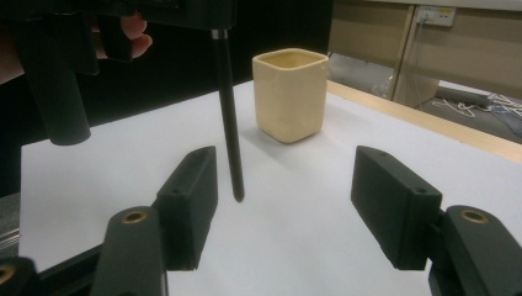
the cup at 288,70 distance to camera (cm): 31.0
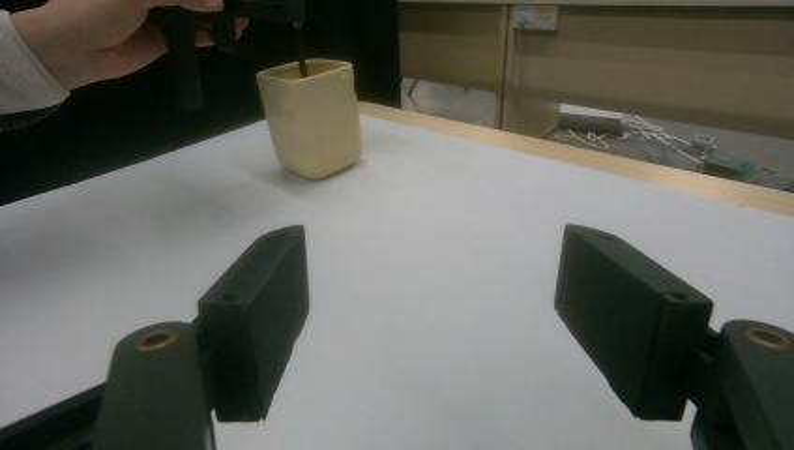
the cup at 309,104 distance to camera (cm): 39.2
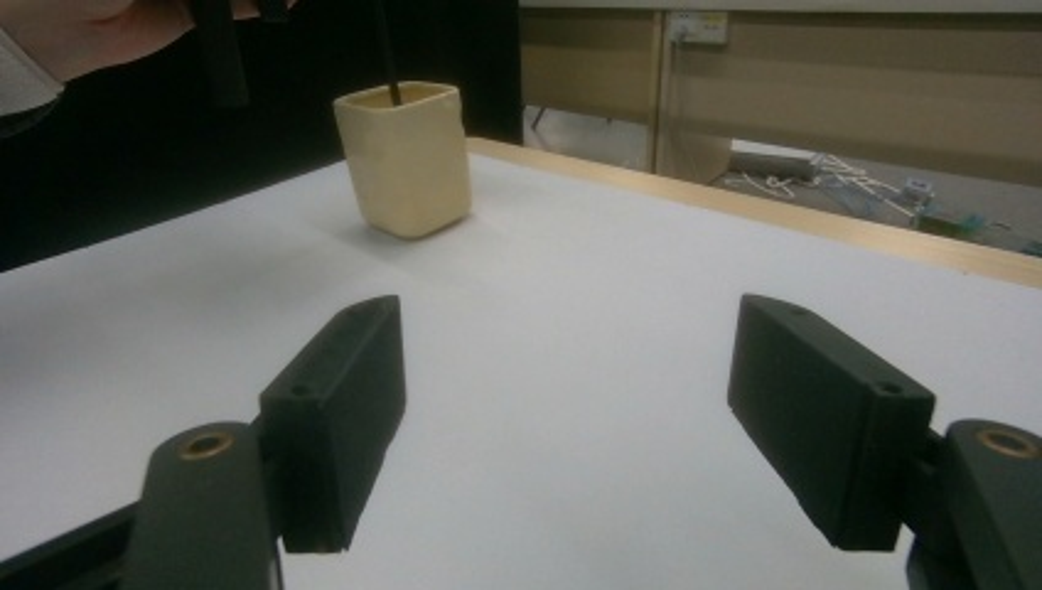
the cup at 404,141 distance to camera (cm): 39.5
